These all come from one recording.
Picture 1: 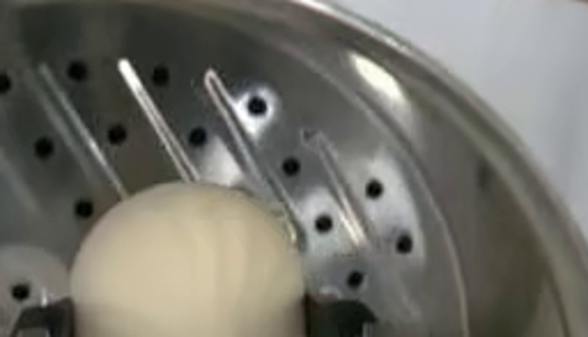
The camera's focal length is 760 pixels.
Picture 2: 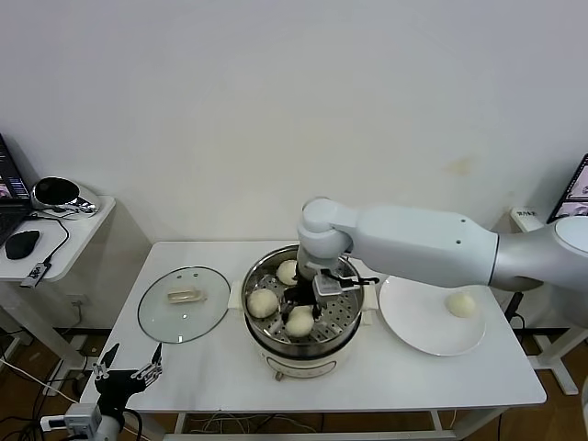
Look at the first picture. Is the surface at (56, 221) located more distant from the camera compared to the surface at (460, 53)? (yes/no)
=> No.
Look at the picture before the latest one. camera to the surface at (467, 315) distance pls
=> 298 millimetres.
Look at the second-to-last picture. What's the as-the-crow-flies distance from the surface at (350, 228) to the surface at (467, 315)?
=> 57 millimetres.
